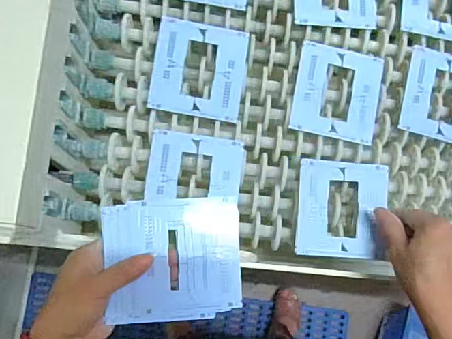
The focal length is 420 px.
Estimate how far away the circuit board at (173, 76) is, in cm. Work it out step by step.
Edges: (152, 63), (245, 80)
Real size ≈ 10.8 cm
Size in the image = √((245 − 152)² + (80 − 63)²) = 95 px
Distance from the camera = focal length × real size / size in the image = 420 × 10.8 / 95 = 47.7 cm
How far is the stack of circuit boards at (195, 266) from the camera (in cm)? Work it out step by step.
Edges: (103, 261), (240, 261)
Real size ≈ 13.1 cm
Size in the image = 240 − 103 = 137 px
Distance from the camera = focal length × real size / size in the image = 420 × 13.1 / 137 = 40.2 cm
